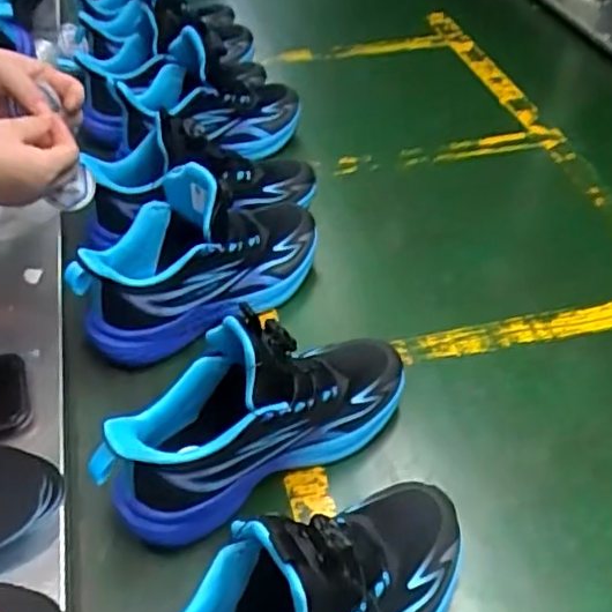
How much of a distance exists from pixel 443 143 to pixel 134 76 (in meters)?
0.392

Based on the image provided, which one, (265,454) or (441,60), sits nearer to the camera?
(265,454)

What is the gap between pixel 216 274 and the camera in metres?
0.608

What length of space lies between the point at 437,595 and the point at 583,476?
0.177m

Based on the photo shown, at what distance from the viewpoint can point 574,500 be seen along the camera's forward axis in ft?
1.729

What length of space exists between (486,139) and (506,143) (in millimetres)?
27

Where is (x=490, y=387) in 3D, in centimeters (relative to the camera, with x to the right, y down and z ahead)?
(16.2, 7.1, 61.0)

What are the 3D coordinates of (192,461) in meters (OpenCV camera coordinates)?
(-0.074, 0.101, 0.452)

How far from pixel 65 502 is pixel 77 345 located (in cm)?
14.1

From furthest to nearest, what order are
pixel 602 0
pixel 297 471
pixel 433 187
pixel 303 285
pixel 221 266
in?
pixel 602 0
pixel 433 187
pixel 303 285
pixel 221 266
pixel 297 471

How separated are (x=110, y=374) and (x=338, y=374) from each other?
8.42 inches

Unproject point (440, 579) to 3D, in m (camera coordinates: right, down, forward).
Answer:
(0.086, 0.175, 0.445)

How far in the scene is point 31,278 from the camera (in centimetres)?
68.0

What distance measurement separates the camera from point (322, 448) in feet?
1.756

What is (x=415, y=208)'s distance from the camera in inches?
32.34

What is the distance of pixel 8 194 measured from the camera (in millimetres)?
564

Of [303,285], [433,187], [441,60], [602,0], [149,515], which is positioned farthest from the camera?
[602,0]

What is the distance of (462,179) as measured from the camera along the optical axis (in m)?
0.845

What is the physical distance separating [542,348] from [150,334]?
35.7 cm

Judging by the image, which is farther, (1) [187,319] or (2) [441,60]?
(2) [441,60]

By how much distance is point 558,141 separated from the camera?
90.7 cm

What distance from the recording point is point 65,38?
982 millimetres

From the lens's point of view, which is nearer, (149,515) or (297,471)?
(149,515)
